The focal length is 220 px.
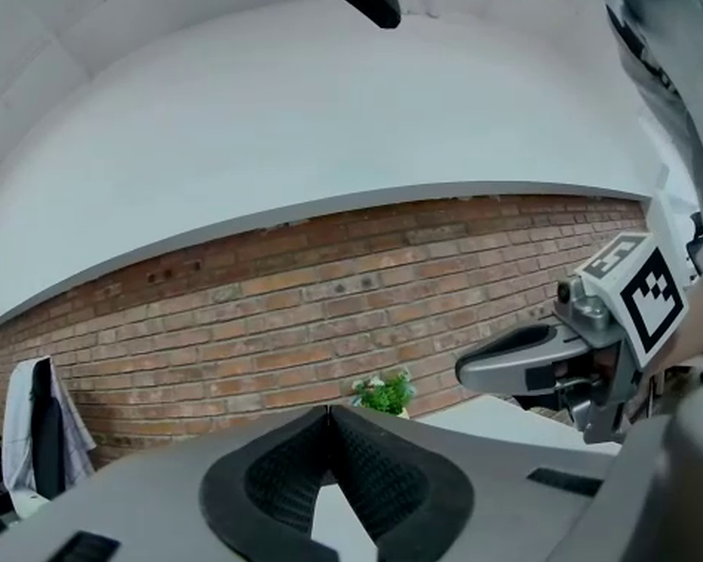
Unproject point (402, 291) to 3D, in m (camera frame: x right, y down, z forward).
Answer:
(0.163, 0.032, 0.709)

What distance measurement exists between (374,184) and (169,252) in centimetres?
72.4

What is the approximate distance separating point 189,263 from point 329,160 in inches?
22.35

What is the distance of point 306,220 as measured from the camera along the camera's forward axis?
72.5 cm

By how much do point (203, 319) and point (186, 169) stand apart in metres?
0.489

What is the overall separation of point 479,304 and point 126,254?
1183 mm

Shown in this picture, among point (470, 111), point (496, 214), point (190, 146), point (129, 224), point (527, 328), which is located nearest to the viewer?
point (527, 328)

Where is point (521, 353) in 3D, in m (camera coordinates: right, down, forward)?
(0.134, 0.054, 0.149)

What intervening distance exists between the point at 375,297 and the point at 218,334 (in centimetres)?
51.1

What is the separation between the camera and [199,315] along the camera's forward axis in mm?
619

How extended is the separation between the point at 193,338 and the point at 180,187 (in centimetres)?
48.4

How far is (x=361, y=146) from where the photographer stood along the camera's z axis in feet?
2.040

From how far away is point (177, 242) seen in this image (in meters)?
0.567

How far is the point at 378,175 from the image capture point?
610mm

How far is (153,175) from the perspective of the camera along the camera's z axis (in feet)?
1.805

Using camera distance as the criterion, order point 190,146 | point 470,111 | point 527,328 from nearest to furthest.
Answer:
point 527,328 < point 190,146 < point 470,111

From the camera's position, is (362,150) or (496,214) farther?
(496,214)

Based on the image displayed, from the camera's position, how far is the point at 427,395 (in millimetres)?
648

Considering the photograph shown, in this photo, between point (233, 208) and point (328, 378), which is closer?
point (233, 208)

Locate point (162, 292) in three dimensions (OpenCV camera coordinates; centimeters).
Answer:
(-65.0, 3.0, 61.7)

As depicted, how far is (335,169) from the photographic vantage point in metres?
0.601

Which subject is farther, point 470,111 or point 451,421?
point 470,111

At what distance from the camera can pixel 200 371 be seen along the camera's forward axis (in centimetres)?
58.1
